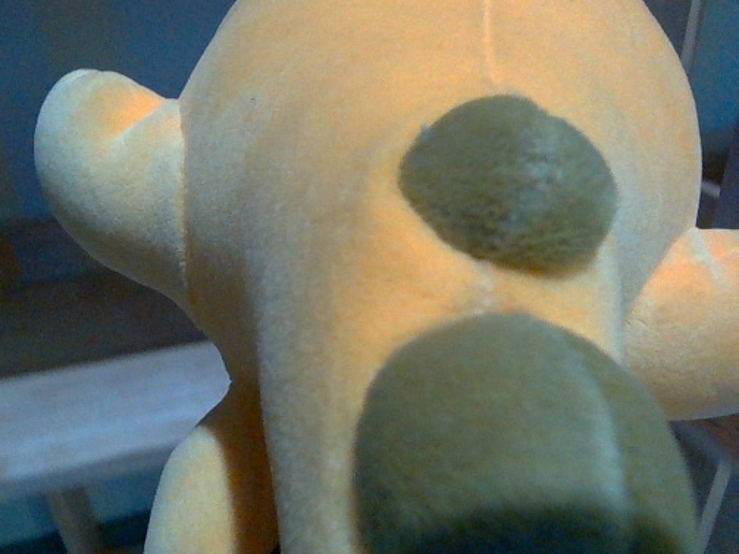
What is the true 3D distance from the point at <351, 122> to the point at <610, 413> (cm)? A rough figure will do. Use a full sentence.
The 3D distance between the point at <351, 122> and the point at <610, 413> comes to 5 cm.
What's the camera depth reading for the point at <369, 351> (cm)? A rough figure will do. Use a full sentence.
From where the picture was taken, the point at <369, 351> is about 6 cm away.
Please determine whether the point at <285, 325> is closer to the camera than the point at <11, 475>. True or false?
True
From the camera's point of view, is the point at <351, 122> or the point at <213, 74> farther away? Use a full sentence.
Between the point at <351, 122> and the point at <213, 74>, the one that lies farther from the camera is the point at <213, 74>.
